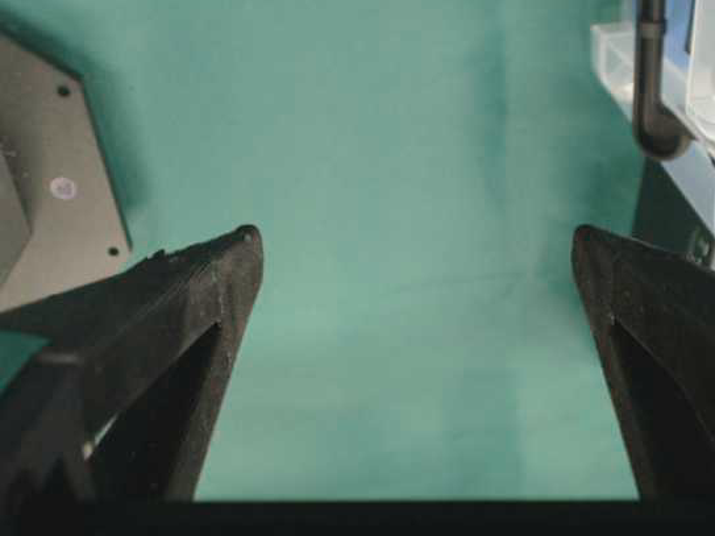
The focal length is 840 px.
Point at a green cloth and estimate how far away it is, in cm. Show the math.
Pixel: (394, 166)
Edge pixels: (123, 201), (635, 201)
Size in the image = 635 - 123 = 512 px
Physical size ≈ 25.3 cm
Depth = focal length · physical size / size in the image = 840 · 25.3 / 512 = 41.5 cm
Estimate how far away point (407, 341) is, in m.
0.46
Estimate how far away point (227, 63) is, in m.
0.37
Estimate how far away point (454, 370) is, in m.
0.47
